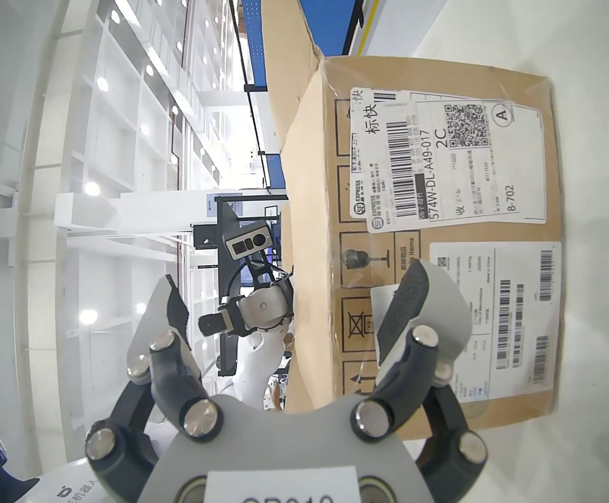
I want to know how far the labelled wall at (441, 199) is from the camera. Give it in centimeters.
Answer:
approximately 14.0 centimeters
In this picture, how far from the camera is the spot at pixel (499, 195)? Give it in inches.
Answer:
approximately 5.5 inches
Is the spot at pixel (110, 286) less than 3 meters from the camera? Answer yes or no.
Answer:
no
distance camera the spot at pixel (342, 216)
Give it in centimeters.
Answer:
approximately 14.0 centimeters
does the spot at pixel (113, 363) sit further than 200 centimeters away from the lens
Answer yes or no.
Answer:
yes
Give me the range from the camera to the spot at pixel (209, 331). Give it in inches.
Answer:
approximately 10.2 inches
